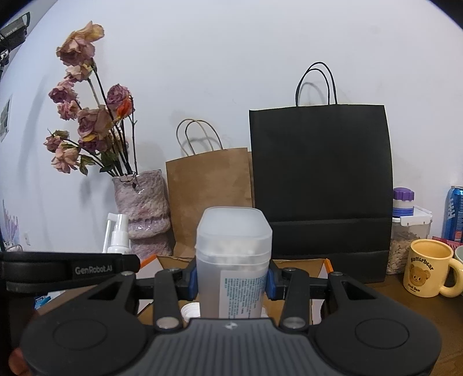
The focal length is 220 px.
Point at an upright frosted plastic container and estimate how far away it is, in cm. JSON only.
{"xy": [234, 254], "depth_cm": 9.8}
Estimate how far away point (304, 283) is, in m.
0.084
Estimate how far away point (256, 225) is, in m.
0.107
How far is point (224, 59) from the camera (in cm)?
43.8
